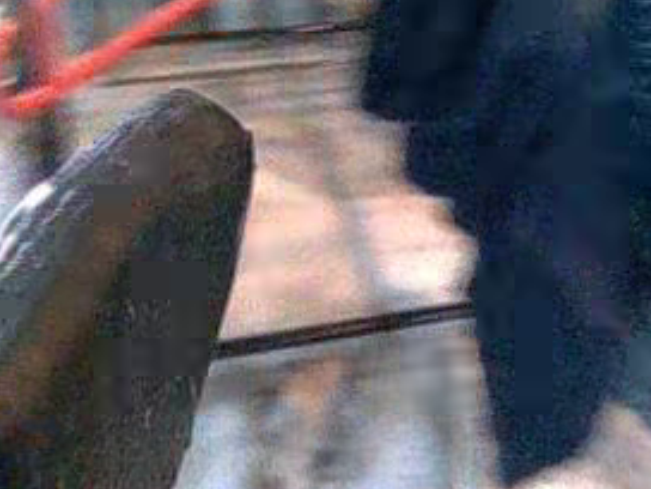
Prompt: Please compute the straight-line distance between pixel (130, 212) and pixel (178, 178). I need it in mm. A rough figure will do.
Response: 8 millimeters.

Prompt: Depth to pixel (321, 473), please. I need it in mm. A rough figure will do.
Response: 1028 millimeters.

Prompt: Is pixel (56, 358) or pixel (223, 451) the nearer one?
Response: Pixel (56, 358).

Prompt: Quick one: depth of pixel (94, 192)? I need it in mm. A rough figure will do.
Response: 79 millimeters.

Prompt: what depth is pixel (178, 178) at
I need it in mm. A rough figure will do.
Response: 85 millimeters.

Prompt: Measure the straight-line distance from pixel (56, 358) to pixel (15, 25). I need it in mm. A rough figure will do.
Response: 555 millimeters.

